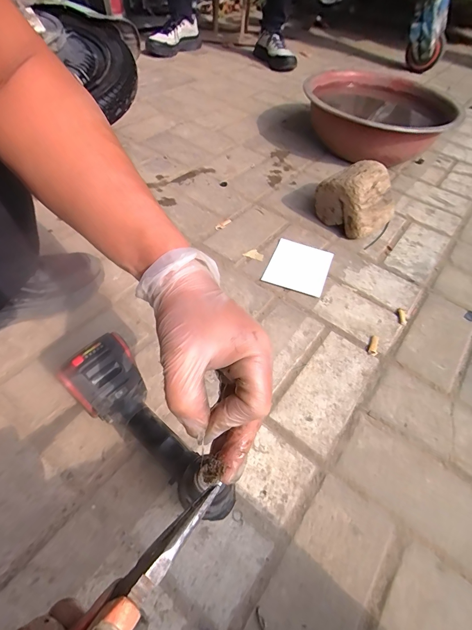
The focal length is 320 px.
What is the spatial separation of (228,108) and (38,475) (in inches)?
44.08

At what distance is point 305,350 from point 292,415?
108 millimetres

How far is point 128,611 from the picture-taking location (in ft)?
0.498

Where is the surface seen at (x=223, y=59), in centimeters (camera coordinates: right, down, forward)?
(-5.3, -105.5, 133.6)

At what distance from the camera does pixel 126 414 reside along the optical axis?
367mm

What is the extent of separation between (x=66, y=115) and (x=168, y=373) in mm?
207

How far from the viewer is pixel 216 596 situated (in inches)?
12.38

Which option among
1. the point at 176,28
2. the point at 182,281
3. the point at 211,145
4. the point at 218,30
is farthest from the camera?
the point at 218,30

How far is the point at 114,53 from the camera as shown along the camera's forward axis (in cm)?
65.6

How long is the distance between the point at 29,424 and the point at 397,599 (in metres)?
0.451

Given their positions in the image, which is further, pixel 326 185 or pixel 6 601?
pixel 326 185

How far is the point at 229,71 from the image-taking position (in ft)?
4.227

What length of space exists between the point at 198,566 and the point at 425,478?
0.283 metres

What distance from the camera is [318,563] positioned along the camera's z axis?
33.6cm

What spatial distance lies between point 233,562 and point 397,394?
0.302 m

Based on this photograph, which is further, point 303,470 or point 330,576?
point 303,470

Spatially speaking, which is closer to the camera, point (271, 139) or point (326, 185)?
point (326, 185)

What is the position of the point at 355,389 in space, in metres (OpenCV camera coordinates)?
(0.172, 0.107, 0.464)

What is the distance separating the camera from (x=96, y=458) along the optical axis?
0.379 m

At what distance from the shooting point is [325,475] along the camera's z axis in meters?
0.389

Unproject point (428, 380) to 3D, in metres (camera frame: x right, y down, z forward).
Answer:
(0.286, 0.098, 0.480)

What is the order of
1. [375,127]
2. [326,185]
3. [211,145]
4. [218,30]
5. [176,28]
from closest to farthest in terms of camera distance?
1. [326,185]
2. [375,127]
3. [211,145]
4. [176,28]
5. [218,30]

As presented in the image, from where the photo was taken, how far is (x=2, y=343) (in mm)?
464
